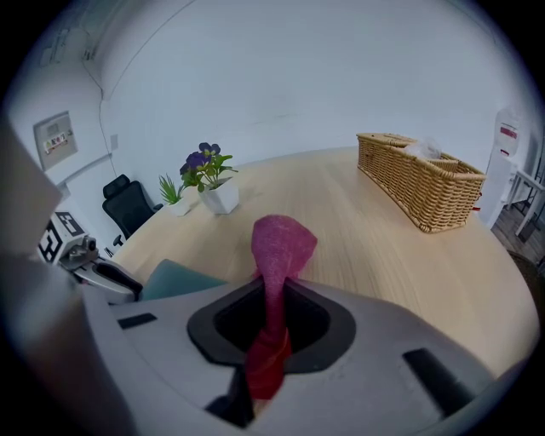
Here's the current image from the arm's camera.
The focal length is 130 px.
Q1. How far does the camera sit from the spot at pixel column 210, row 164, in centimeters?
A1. Depth: 23.1 centimeters.

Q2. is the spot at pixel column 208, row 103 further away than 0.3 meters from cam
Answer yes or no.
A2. yes

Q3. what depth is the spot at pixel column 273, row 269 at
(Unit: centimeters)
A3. It's 9.7 centimeters away.

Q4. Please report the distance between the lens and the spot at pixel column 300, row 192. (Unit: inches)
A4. Looks like 11.6 inches.

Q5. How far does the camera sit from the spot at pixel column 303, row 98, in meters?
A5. Around 0.551 meters.

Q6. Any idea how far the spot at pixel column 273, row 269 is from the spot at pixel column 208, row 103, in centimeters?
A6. It comes to 102.3 centimeters.

